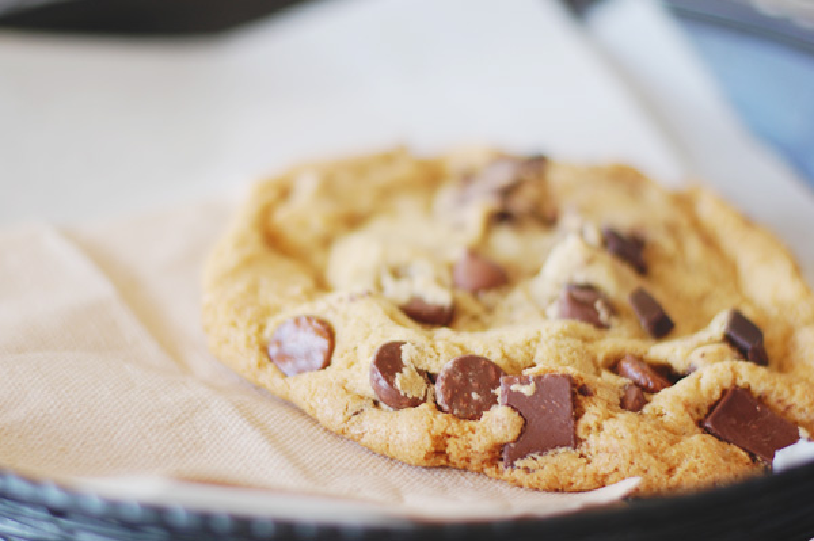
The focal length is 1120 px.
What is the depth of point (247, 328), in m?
0.19
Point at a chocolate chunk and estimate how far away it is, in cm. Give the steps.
Location: (750, 425)
Edges: (712, 408), (791, 444)
Size in pixels = √((791 − 712)² + (444 − 408)²) = 87 px
Real size ≈ 1.3 cm
Distance from the camera = focal length × real size ÷ size in pixels = 1120 × 1.3 ÷ 87 = 16.7 cm
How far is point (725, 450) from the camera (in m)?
0.17
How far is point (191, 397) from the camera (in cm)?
17.4
